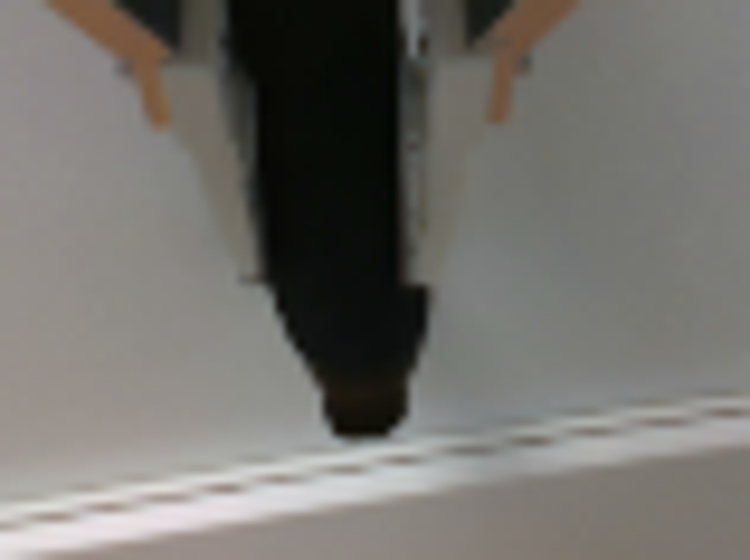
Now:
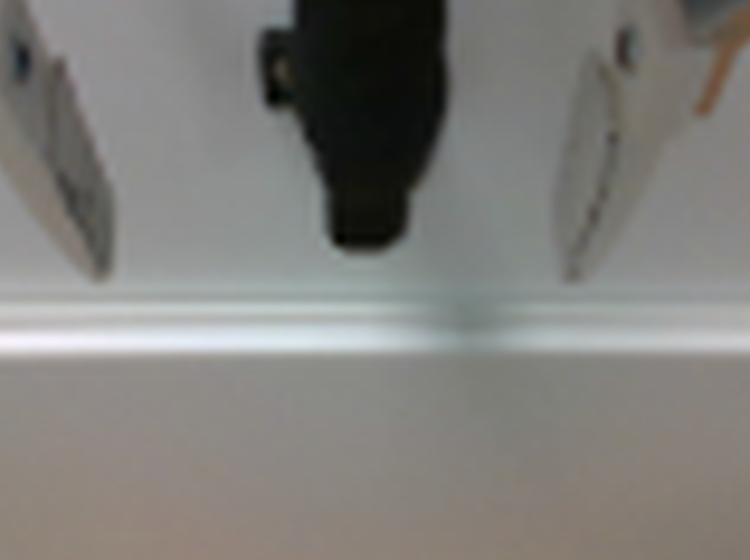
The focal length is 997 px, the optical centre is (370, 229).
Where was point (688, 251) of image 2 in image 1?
[35, 444]
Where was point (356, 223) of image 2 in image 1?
moved
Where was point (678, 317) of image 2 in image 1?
[59, 507]
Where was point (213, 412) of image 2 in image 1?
out of view
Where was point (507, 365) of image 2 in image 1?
out of view
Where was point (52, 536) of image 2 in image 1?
out of view
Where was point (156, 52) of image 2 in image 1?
out of view
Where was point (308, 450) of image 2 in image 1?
out of view
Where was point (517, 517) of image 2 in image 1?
out of view
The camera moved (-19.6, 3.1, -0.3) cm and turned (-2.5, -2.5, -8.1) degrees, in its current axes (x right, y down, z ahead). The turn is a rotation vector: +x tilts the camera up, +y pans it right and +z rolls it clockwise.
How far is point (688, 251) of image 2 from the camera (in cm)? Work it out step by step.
Same point in image 1: (35, 444)
Lens distortion: small
Without the rotation = (35, 444) rotated by (2.5, 2.5, 8.1) degrees = (62, 351)
Parallax in x = 62 − 688 = -626 px
Pixels from centre = 62 − 370 = -308 px
Depth = (focal length × move right − pixels from centre × move ahead) ÷ parallax = (997 × (-19.6) − (-308) × (-0.3)) ÷ (-626) = (-19541.2 − 92.4) ÷ (-626) = -19633.6 ÷ (-626) = 31.4 cm
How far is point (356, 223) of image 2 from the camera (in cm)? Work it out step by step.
Same point in image 1: it moved, so can't triangulate
Depth ≈ 21.6 cm
